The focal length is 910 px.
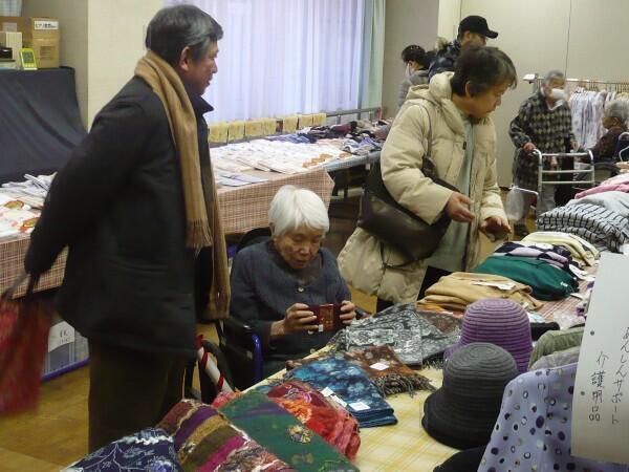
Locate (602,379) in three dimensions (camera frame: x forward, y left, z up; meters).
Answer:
(1.19, -0.37, -0.19)

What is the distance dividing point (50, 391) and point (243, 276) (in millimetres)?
1575

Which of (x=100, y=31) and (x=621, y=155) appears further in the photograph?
(x=621, y=155)

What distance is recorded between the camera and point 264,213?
18.4 ft

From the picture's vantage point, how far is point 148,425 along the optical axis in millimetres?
2430

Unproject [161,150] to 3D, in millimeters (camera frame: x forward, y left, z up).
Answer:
(2270, 379, 212)

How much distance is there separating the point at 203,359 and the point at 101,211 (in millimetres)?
814

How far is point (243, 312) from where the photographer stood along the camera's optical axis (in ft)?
9.95

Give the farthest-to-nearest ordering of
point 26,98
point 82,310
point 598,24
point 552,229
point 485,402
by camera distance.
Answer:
1. point 598,24
2. point 26,98
3. point 552,229
4. point 82,310
5. point 485,402

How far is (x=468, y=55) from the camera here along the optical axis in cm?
323

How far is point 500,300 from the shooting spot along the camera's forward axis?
86.5 inches

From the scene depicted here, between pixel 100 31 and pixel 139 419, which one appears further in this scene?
pixel 100 31

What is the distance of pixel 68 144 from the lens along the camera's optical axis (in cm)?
514

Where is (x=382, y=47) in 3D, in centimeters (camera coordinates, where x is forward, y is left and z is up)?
(1021, -76, 210)

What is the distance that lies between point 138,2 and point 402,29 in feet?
17.0

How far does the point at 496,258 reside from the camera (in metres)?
3.33

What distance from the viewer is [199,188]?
91.2 inches

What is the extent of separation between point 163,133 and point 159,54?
227 millimetres

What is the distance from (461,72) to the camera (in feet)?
10.8

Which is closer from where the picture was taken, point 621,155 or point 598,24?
point 621,155

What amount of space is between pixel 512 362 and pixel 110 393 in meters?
1.09

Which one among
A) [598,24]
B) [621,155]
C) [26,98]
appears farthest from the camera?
[598,24]

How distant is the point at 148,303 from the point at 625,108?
706cm
